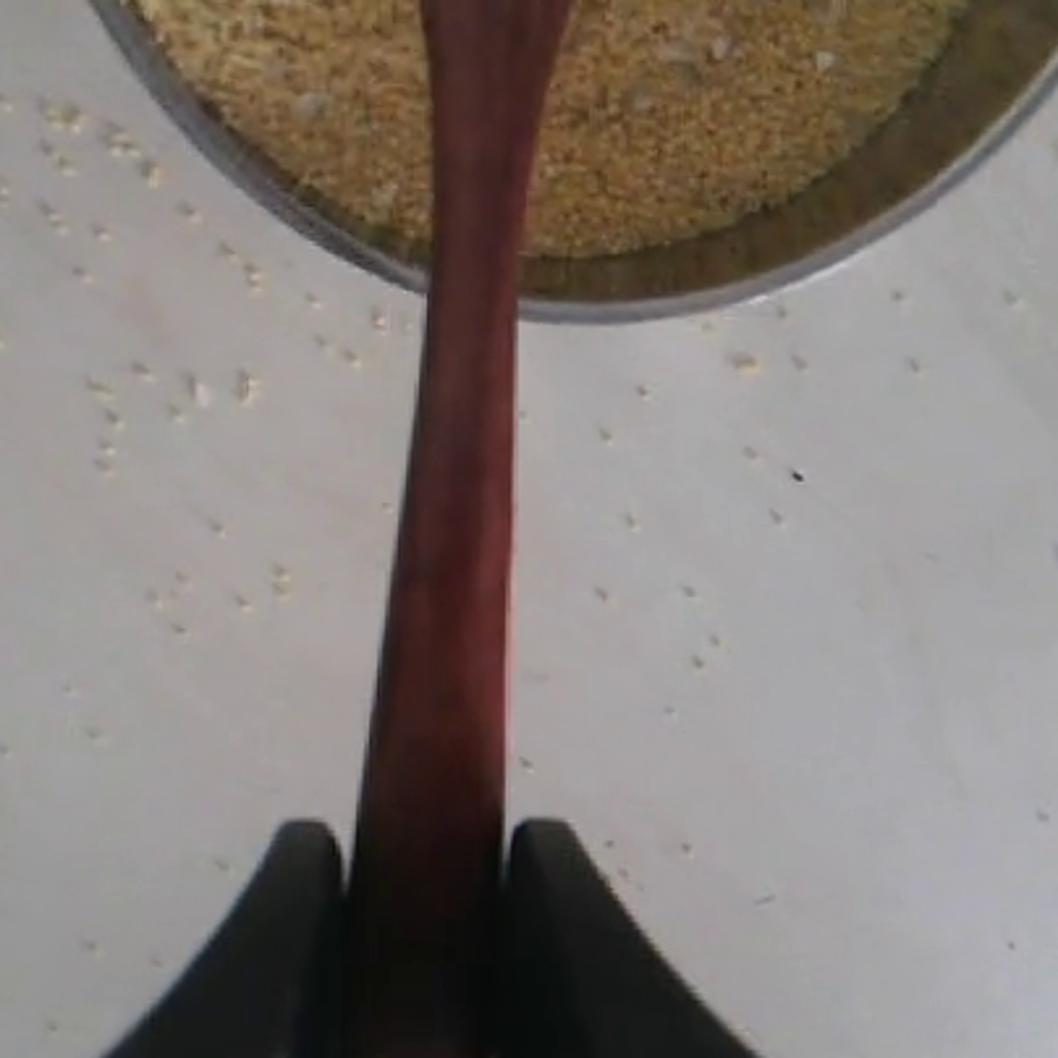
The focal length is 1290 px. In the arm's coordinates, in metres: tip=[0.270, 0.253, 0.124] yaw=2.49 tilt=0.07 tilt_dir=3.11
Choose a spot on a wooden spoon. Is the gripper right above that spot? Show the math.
Wooden spoon: at (430, 797)
Going straight down, the gripper lands at: (423, 915)
Offset right in the image ≈ -0.001 m
Offset up in the image ≈ 0.017 m
Image right, in the arm's axes = (cos(yaw), sin(yaw)) = (cos(2.49), sin(2.49)) = (-0.795, 0.606)
Image up, in the arm's axes = (-sin(yaw), cos(yaw)) = (-0.606, -0.795)
Move = offset right · image right + offset up · image up = -0.001 · (-0.795, 0.606) + 0.017 · (-0.606, -0.795) = (-0.010, -0.014) m
Target = tip + move = (0.270, 0.253) + (-0.010, -0.014) = (0.260, 0.239) m
Length of the move = √((-0.010)² + (-0.014)²) = 0.017 m
Lined up (within 0.02 m)? 0.017 < 0.02, so yes
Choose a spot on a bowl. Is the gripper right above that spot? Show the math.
Bowl: at (1006, 53)
Going straight down, the gripper lands at: (423, 915)
Offset right in the image ≈ 0.077 m
Offset up in the image ≈ 0.082 m
Image right, in the arm's axes = (cos(yaw), sin(yaw)) = (cos(2.49), sin(2.49)) = (-0.795, 0.606)
Image up, in the arm's axes = (-sin(yaw), cos(yaw)) = (-0.606, -0.795)
Move = offset right · image right + offset up · image up = 0.077 · (-0.795, 0.606) + 0.082 · (-0.606, -0.795) = (-0.111, -0.019) m
Target = tip + move = (0.270, 0.253) + (-0.111, -0.019) = (0.159, 0.234) m
Length of the move = √((-0.111)² + (-0.019)²) = 0.113 m
Lined up (within 0.02 m)? 0.113 ≥ 0.02, so no
